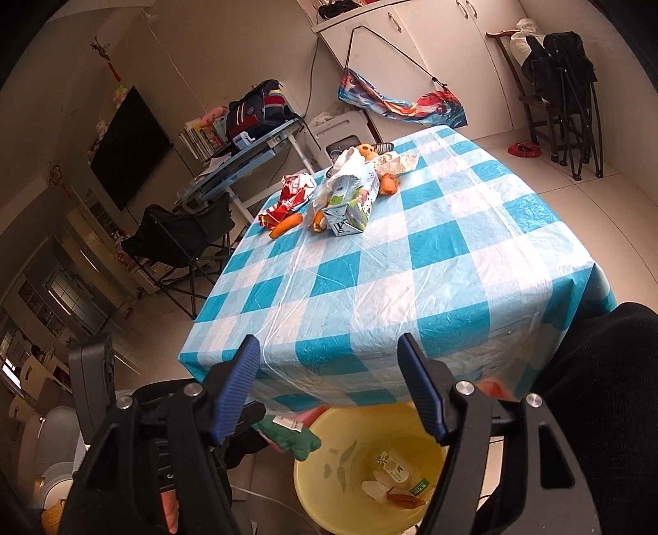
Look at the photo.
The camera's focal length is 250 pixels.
Measure the spot at pixel column 448, row 374 to the worktop @ column 370, row 288, straight line.

~15 cm

Okay, the spot at pixel column 343, row 83 versus the worktop @ column 370, row 288: which one's closer to the camera?

The worktop @ column 370, row 288

Which is farther from the spot the photo was taken from, the spot at pixel column 420, row 226 or the spot at pixel column 448, row 374?

The spot at pixel column 420, row 226

How far does the spot at pixel column 395, row 103 lie from the point of view of this shot?

~102 cm

What's the distance to the spot at pixel column 489, row 122 from the camera position?

~99 cm

